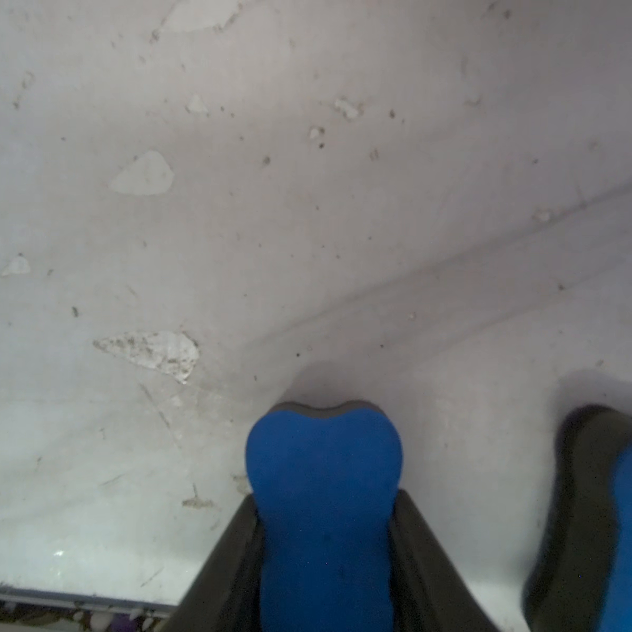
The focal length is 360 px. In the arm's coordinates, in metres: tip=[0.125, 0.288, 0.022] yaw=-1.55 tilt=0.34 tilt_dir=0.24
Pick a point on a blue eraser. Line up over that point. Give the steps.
Blue eraser: pixel (325, 493)
Where the gripper would land: (325, 511)
Offset right in the picture ~ 0.001 m
Offset up in the picture ~ 0.012 m
Picture right, in the arm's axes = (cos(yaw), sin(yaw)) = (cos(-1.55), sin(-1.55)) = (0.021, -1.000)
Picture up, in the arm's axes = (-sin(yaw), cos(yaw)) = (1.000, 0.021)
Move = offset right * picture right + offset up * picture up = 0.001 * (0.021, -1.000) + 0.012 * (1.000, 0.021) = (0.012, -0.001) m
New position = tip + move = (0.125, 0.288) + (0.012, -0.001) = (0.137, 0.287) m
Distance to move = sqrt(0.012**2 + (-0.001)**2) = 0.012 m
Lined up before moving (within 0.02 m)? 0.012 < 0.02, so yes
